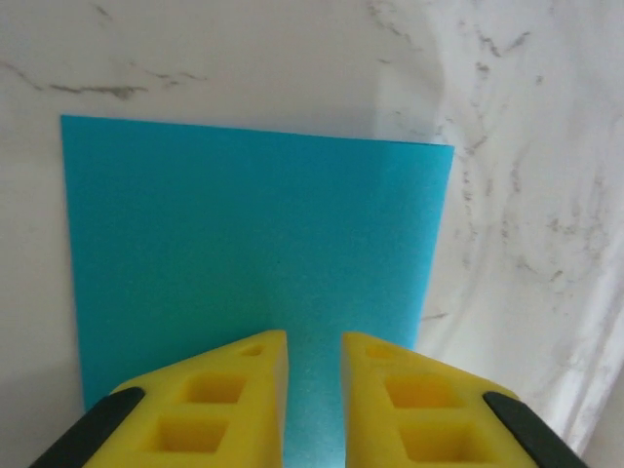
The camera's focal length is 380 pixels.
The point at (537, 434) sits 5 cm from the camera.
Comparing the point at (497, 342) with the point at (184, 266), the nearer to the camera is the point at (184, 266).
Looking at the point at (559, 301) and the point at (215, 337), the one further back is the point at (559, 301).
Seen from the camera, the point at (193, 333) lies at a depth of 8 cm.
